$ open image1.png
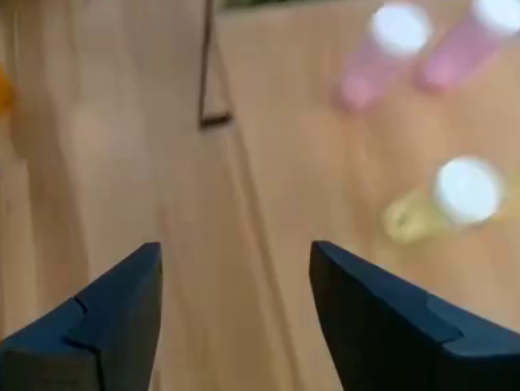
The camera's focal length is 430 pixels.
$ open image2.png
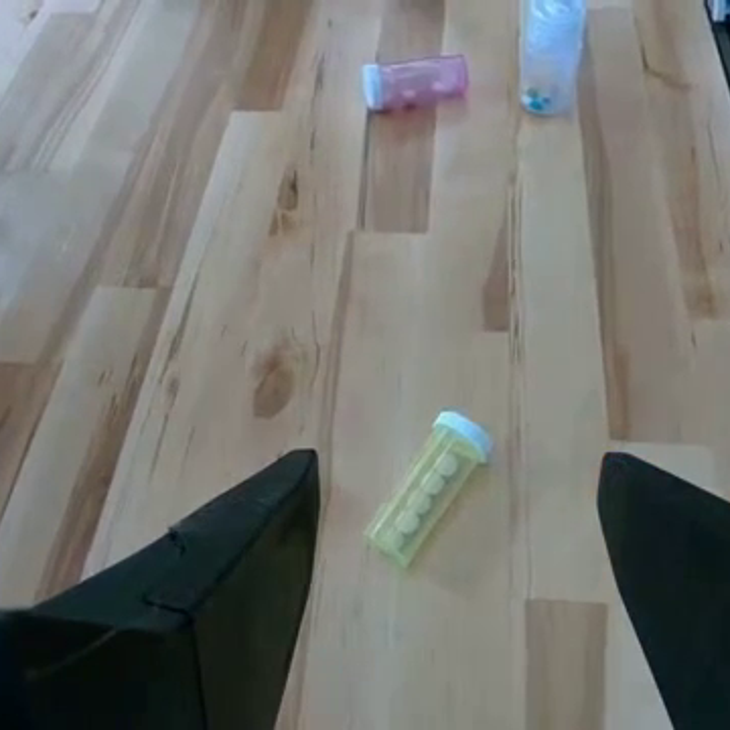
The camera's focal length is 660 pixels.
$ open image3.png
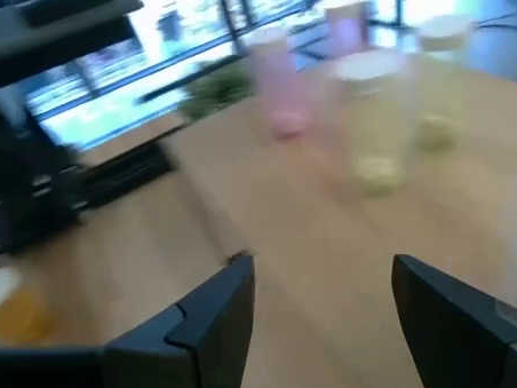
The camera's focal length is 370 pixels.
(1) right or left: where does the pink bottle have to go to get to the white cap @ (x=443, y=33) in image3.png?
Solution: Right
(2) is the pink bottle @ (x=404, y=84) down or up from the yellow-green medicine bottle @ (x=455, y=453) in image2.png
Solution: Up
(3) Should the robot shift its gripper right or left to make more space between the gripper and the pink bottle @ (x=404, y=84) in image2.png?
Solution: Right
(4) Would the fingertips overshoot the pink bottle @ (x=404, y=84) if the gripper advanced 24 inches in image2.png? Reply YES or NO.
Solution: YES
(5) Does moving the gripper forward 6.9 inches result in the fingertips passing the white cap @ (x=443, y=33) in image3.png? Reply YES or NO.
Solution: YES
